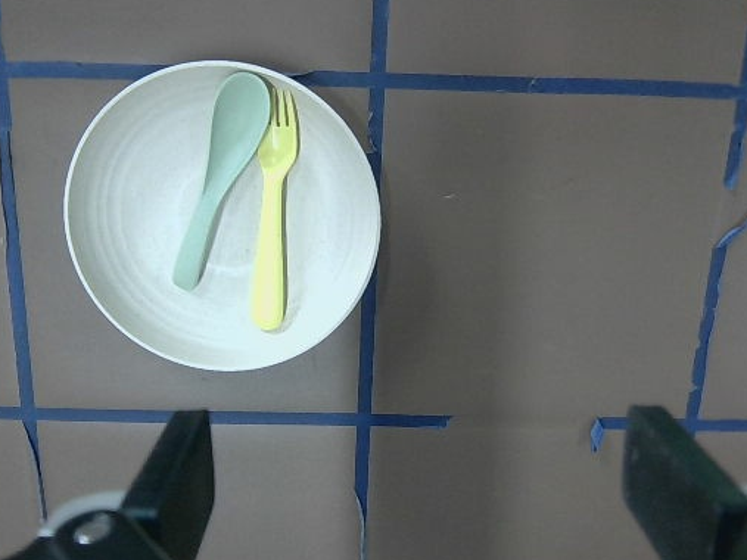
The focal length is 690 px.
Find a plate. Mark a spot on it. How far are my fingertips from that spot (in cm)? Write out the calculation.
Where the fingertips would meet: at (416, 425), depth ≈ 15.9 cm
Plate: at (140, 158), depth ≈ 44.7 cm
Forward = object depth − fingertip depth = 44.7 − 15.9 = 28.8 cm
Right of the fingertips ≈ -15.8 cm
Down from the fingertips ≈ -10.3 cm
Straight-line distance = √(forward² + right² + down²) = √(28.8² + (-15.8)² + (-10.3)²) = 34.4 cm
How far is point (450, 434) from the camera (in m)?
0.50
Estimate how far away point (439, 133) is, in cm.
45.2
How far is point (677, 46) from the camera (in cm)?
44.1
